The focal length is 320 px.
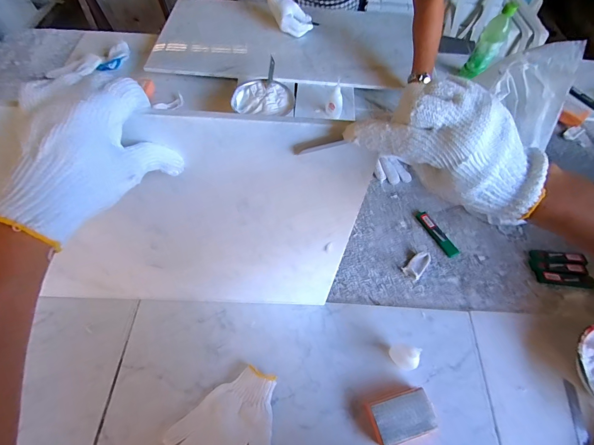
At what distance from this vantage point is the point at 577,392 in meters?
0.534

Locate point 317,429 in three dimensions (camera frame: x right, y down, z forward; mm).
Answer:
(32, 321, 490)

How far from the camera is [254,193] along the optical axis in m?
0.341

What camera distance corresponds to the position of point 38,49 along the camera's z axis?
3.148 ft

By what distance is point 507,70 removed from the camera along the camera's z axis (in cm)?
63.6

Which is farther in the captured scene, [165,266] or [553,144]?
[553,144]

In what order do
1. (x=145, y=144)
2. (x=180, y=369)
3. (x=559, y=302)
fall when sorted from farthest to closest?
1. (x=559, y=302)
2. (x=180, y=369)
3. (x=145, y=144)

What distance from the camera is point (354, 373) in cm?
53.4

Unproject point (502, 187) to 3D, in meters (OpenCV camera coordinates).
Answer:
(0.156, -0.027, 0.241)

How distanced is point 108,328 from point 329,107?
672 mm

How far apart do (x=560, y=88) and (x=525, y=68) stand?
0.077 m

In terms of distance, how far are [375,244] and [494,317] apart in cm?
25.5

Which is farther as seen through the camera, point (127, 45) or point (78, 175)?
point (127, 45)

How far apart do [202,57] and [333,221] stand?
0.757m

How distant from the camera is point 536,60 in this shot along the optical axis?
2.035 ft

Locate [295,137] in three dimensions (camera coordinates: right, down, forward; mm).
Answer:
(-2, -74, 274)

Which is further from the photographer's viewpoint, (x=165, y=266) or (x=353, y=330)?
(x=353, y=330)

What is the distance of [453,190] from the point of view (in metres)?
0.247

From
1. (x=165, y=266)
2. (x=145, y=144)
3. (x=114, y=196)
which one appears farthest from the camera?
(x=165, y=266)

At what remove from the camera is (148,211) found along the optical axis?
36.0cm

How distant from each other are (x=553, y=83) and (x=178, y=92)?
86.1 cm

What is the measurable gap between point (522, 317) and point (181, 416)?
63.4cm

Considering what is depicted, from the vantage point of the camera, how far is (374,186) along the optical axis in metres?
0.746
